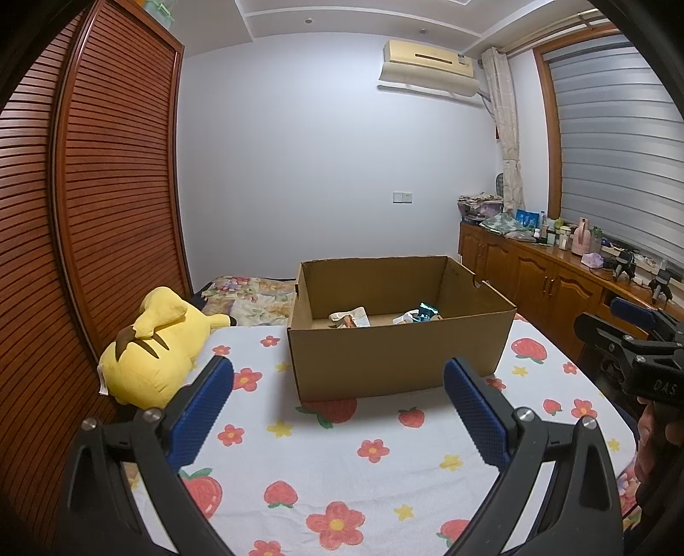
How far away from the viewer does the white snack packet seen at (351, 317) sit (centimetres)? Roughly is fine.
50cm
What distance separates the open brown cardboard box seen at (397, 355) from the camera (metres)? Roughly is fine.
0.30m
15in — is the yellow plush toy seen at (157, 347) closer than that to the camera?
no
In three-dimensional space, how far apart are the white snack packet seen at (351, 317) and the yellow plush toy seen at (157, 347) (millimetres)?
483mm
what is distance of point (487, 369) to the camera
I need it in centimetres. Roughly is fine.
34cm
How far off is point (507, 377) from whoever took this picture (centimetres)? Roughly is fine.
34cm
